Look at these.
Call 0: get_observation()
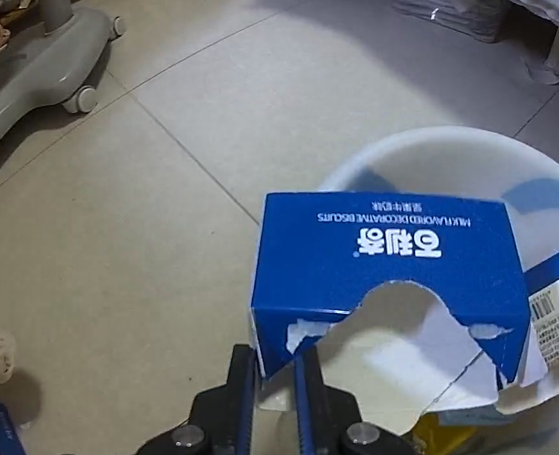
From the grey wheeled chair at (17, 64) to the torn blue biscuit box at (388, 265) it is 0.928 m.
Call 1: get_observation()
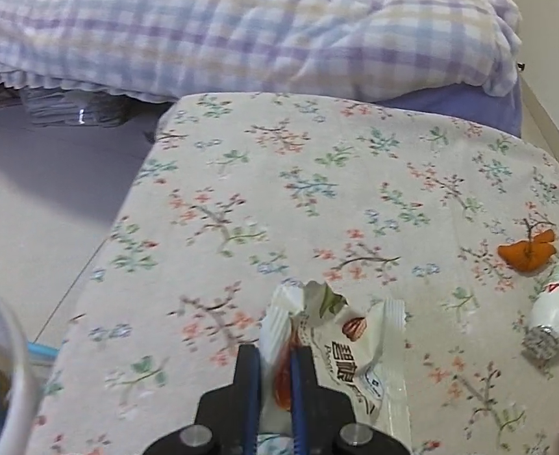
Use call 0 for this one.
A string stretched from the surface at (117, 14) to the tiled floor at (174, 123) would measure 0.598 m.
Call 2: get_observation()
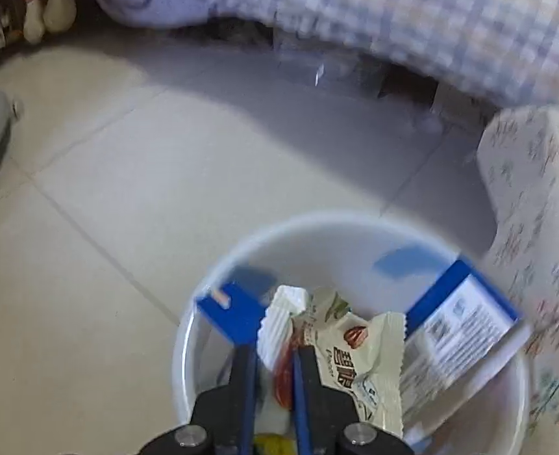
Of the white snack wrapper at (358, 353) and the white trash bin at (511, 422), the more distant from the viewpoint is the white trash bin.
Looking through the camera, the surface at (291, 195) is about 0.680 m away.
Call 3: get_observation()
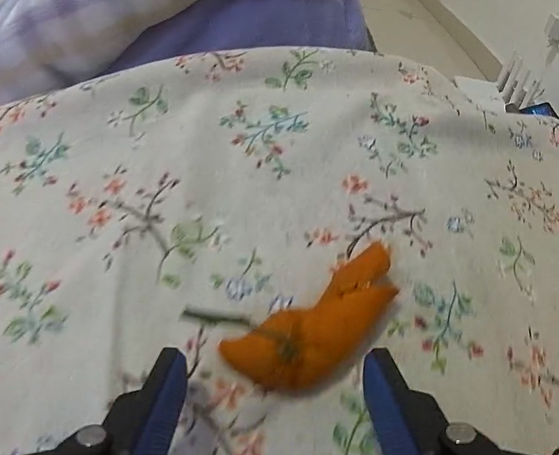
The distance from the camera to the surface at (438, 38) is 1.317 m.
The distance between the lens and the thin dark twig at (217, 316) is 0.145 m.
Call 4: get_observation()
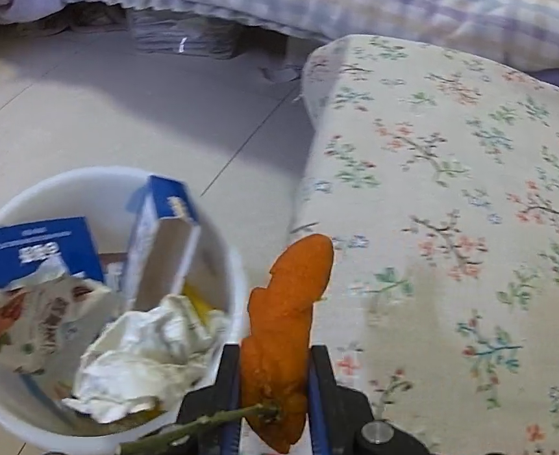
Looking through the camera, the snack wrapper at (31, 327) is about 0.192 m away.
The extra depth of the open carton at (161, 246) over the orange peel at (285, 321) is 0.098 m.
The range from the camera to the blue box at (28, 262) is 0.206 m.
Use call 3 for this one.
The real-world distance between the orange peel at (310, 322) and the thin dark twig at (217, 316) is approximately 0.036 m.
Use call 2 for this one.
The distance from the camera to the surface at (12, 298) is 0.514 m.
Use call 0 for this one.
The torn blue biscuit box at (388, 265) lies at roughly 0.116 m from the camera.
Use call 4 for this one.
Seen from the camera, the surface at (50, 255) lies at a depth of 0.220 m.
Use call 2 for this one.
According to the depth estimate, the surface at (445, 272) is 0.206 m from the camera.
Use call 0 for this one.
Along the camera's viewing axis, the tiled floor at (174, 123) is 0.666 m out.
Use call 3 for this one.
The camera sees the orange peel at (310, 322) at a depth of 0.129 m.
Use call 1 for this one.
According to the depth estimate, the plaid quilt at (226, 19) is 0.465 m from the camera.
